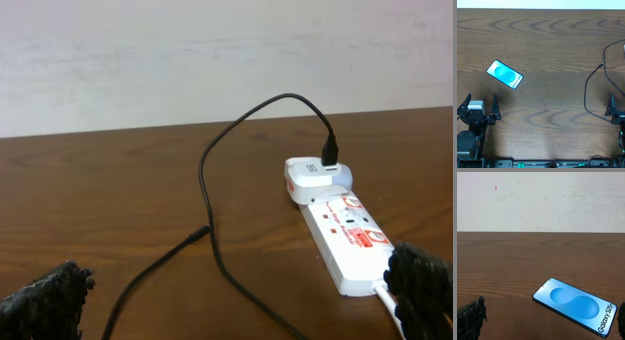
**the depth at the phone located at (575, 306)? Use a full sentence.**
The range from the camera to the phone located at (575, 306) is 286 millimeters.

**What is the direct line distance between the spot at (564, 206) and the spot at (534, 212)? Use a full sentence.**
Between the spot at (564, 206) and the spot at (534, 212), the distance is 115 millimeters.

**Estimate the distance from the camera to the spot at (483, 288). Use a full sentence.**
The spot at (483, 288) sits 349 millimeters from the camera.

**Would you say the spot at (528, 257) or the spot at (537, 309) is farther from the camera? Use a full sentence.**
Of the spot at (528, 257) and the spot at (537, 309), the more distant from the viewpoint is the spot at (528, 257).

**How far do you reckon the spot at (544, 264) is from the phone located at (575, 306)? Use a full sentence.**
Measured point to point, the spot at (544, 264) and the phone located at (575, 306) are 164 millimeters apart.

